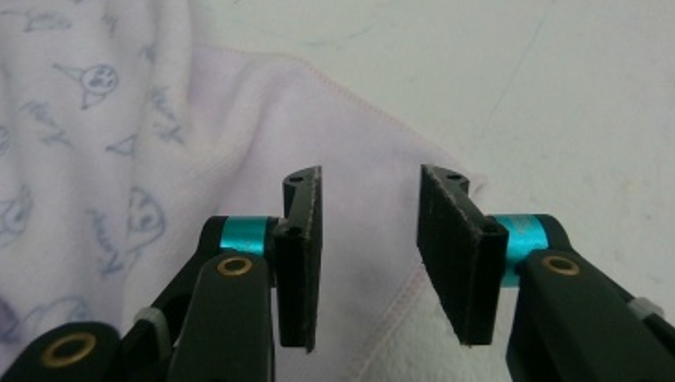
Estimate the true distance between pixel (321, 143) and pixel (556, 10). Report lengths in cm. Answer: Around 14.7 centimeters, point to point.
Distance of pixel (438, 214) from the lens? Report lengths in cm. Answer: Close to 9.7 centimeters.
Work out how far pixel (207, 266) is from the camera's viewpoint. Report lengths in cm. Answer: Roughly 6.7 centimeters.
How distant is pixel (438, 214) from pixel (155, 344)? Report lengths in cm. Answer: I get 6.6 centimeters.
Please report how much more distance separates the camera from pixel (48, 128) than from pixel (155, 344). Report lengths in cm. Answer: The gap is 10.4 centimeters.
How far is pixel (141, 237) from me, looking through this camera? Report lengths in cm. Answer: It's 10.3 centimeters away.
